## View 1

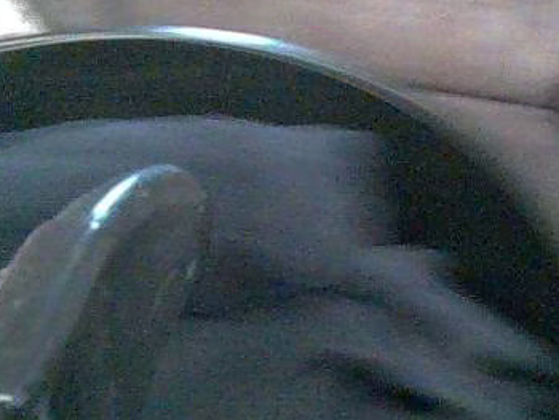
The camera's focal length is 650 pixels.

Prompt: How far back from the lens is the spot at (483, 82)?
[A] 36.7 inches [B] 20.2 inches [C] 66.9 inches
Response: [A] 36.7 inches

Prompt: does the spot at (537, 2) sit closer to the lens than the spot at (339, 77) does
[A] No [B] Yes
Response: [A] No

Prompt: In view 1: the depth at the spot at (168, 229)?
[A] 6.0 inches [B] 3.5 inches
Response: [B] 3.5 inches

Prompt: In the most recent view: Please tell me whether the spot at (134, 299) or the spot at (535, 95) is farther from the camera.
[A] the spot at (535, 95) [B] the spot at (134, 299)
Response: [A] the spot at (535, 95)

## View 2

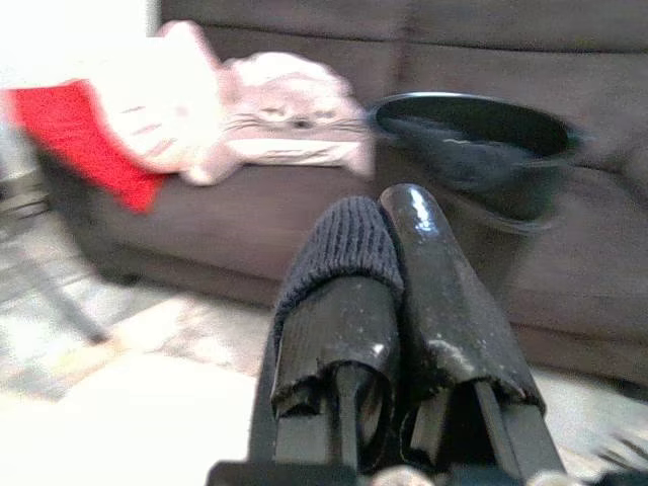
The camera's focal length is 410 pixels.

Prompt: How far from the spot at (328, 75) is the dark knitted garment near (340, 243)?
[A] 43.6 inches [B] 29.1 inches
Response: [A] 43.6 inches

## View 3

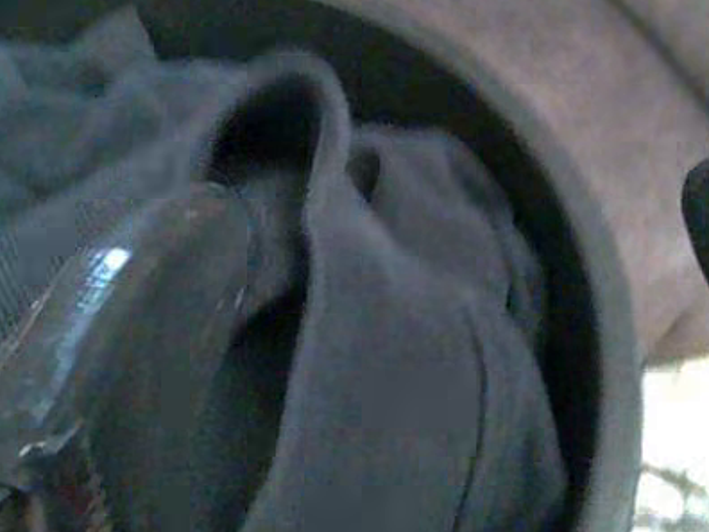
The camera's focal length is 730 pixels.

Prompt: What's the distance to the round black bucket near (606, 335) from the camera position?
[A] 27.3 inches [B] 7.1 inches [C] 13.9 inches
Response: [B] 7.1 inches

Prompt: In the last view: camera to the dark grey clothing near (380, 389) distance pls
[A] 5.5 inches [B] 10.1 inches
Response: [A] 5.5 inches

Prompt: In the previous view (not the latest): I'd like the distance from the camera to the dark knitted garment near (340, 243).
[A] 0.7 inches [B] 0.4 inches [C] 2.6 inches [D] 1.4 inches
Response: [C] 2.6 inches

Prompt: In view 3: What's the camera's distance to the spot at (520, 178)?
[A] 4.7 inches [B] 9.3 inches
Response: [B] 9.3 inches

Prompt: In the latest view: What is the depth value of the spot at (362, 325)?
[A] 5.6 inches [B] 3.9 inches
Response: [A] 5.6 inches

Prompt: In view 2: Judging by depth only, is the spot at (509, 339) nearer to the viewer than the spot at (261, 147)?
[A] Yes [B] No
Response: [A] Yes

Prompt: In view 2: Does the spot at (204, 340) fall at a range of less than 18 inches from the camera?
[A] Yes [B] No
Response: [B] No

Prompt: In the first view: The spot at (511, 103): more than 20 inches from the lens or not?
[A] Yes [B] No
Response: [A] Yes

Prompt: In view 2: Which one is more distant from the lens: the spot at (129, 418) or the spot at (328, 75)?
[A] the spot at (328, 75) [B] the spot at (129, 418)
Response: [A] the spot at (328, 75)

